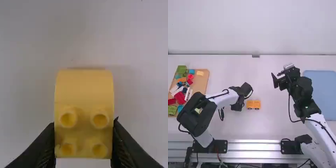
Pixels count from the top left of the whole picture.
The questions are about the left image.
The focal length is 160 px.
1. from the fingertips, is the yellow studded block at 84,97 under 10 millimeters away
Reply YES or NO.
NO
